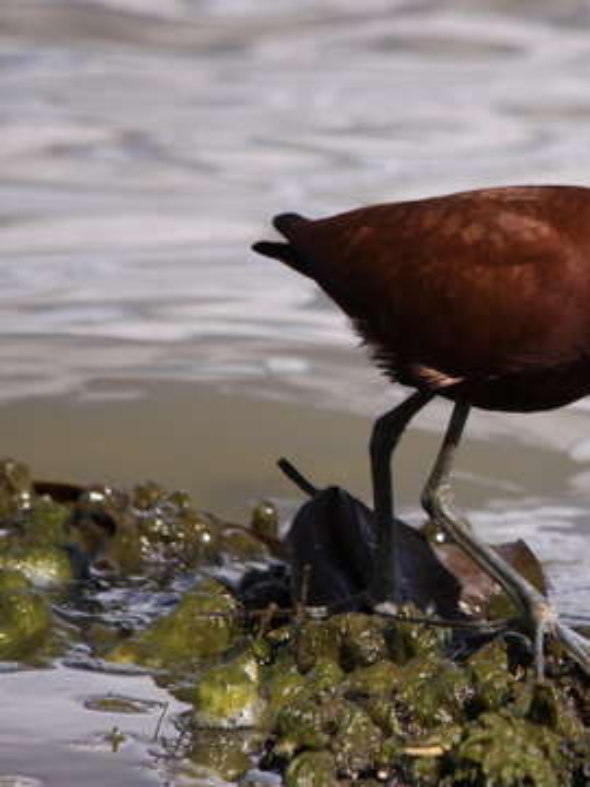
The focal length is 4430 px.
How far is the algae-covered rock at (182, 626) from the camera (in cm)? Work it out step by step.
Edge pixels: (118, 661), (219, 582)
Real size ≈ 27.4 cm
Size in the image = √((219 − 118)² + (661 − 582)²) = 128 px
Distance from the camera = focal length × real size / size in the image = 4430 × 27.4 / 128 = 948.3 cm
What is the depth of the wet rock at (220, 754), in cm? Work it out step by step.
Edge pixels: (183, 754), (255, 754)
Real size ≈ 13.6 cm
Size in the image = 255 − 183 = 72 px
Distance from the camera = focal length × real size / size in the image = 4430 × 13.6 / 72 = 836.8 cm
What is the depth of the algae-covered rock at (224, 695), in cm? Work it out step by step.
Edge pixels: (242, 652), (242, 729)
Real size ≈ 14.8 cm
Size in the image = 729 − 652 = 77 px
Distance from the camera = focal length × real size / size in the image = 4430 × 14.8 / 77 = 851.5 cm
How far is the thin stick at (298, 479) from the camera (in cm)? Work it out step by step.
Edge pixels: (277, 459), (316, 495)
Real size ≈ 12.1 cm
Size in the image = √((316 − 277)² + (495 − 459)²) = 53 px
Distance from the camera = focal length × real size / size in the image = 4430 × 12.1 / 53 = 1011.4 cm
